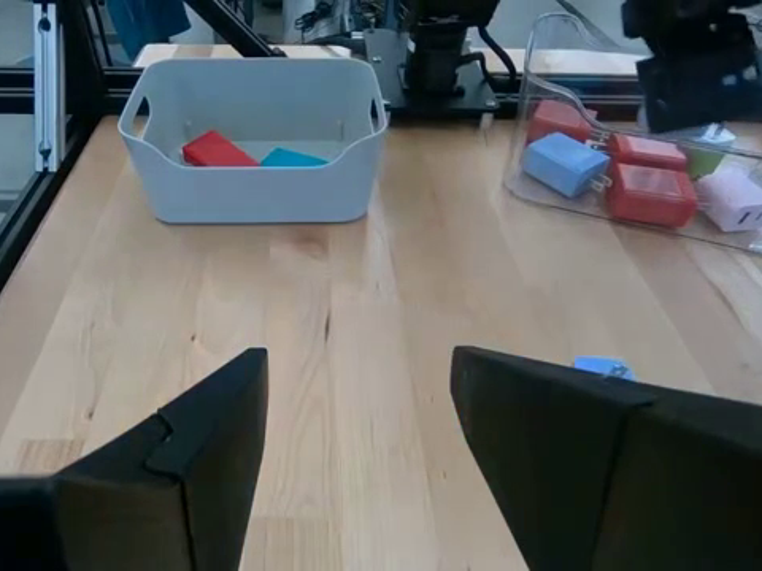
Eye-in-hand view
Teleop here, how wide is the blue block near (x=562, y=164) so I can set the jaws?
2.4 in
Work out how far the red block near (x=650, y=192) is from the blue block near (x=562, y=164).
2.8 in
